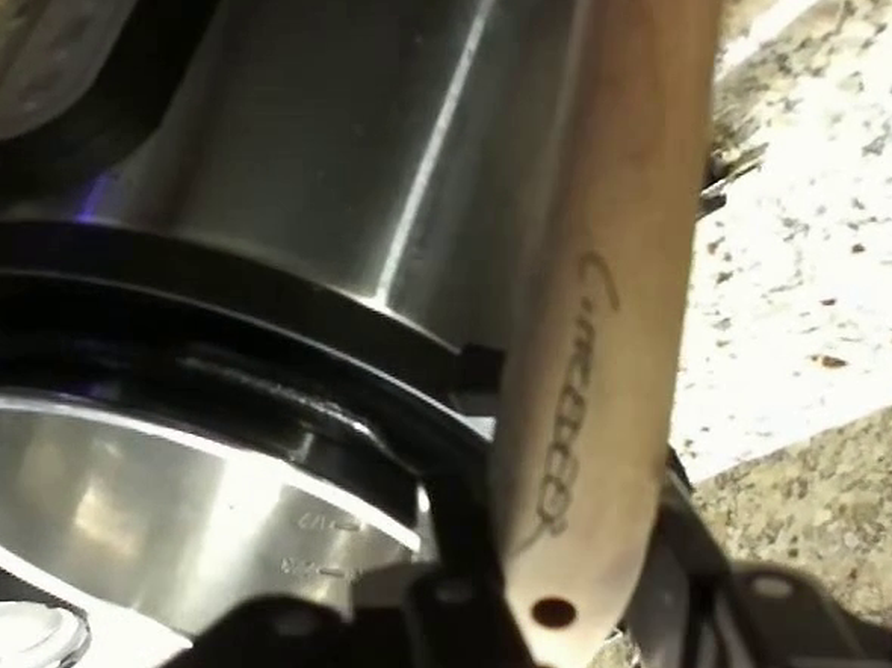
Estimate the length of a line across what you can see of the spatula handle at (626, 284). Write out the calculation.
Physical size ~ 2.0 cm
Edge pixels: (539, 272), (685, 292)
Size in the image = sqrt((685 - 539)**2 + (292 - 272)**2) = 147 px
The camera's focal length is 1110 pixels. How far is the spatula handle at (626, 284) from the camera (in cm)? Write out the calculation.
Depth = focal length * physical size / size in the image = 1110 * 2.0 / 147 = 15.1 cm
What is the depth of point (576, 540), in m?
0.14
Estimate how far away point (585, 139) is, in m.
0.15
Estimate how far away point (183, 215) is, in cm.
25.5
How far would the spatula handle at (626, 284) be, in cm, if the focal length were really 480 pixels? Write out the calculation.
Depth = focal length * physical size / size in the image = 480 * 2.0 / 147 = 6.5 cm
